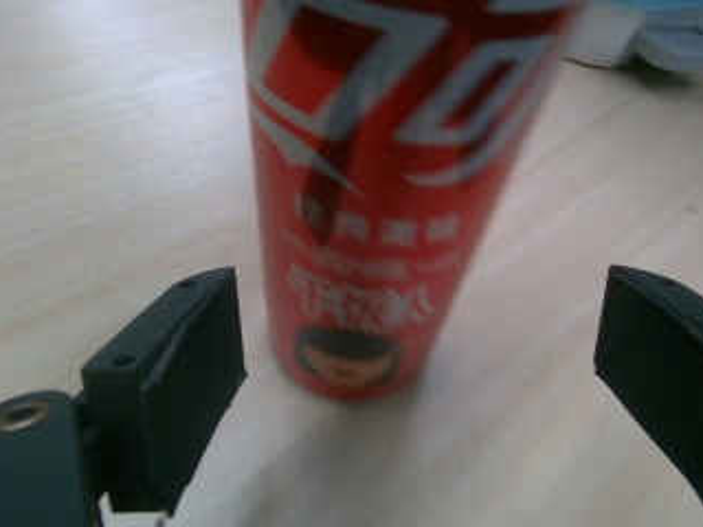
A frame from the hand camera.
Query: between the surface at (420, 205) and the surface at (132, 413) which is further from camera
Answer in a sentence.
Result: Measured from the camera, the farther of the surface at (420, 205) and the surface at (132, 413) is the surface at (420, 205).
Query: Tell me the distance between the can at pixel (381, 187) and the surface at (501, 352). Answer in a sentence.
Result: Going straight from the can at pixel (381, 187) to the surface at (501, 352) covers 101 millimeters.
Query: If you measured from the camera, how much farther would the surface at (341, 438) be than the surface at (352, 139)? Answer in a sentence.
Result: How much farther the surface at (341, 438) is than the surface at (352, 139) from the camera: 57 millimeters.
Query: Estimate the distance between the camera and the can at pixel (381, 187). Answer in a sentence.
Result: The camera's distance to the can at pixel (381, 187) comes out to 96 millimeters.
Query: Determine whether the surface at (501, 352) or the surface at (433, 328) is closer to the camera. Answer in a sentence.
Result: Comparing the surface at (501, 352) with the surface at (433, 328), the nearer to the camera is the surface at (433, 328).
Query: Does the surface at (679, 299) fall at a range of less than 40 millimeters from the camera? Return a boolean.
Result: False
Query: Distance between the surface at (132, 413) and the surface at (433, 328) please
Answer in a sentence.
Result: The 3D distance between the surface at (132, 413) and the surface at (433, 328) comes to 93 millimeters.
